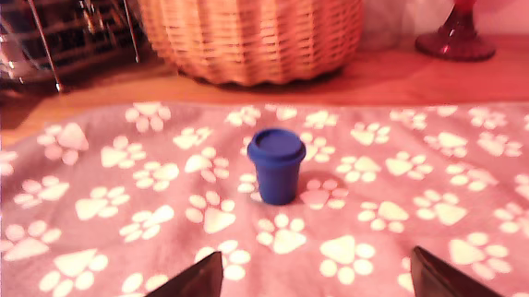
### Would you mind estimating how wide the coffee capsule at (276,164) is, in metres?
0.030 m

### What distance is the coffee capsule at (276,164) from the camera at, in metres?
0.244 m

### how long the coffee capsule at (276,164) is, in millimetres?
49 mm

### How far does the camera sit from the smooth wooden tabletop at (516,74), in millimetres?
445 mm

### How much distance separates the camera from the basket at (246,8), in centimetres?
34.9 cm

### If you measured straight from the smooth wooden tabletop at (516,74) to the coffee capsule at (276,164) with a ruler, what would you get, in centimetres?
33.1 cm

